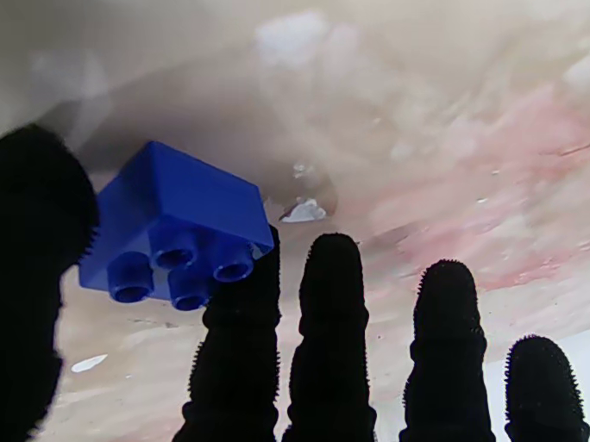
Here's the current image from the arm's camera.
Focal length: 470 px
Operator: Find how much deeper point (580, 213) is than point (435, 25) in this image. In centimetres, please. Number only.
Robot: 12.5
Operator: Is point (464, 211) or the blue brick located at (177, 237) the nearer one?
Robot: blue brick located at (177, 237)
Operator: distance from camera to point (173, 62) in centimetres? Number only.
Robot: 9.5
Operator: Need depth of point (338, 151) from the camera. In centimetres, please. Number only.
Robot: 13.3
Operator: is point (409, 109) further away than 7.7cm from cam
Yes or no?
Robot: yes
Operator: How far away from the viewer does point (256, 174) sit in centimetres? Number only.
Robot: 13.1
